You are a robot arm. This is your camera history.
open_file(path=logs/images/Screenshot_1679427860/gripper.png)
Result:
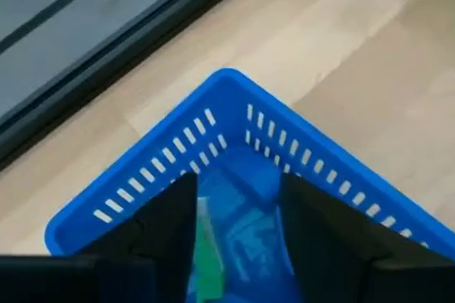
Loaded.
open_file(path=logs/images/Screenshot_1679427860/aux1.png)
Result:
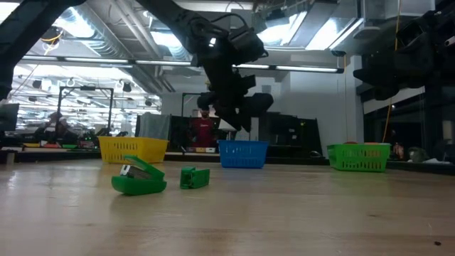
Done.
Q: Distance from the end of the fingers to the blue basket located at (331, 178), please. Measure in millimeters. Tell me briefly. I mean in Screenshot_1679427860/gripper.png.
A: The distance from the fingertips to the blue basket located at (331, 178) is 66mm.
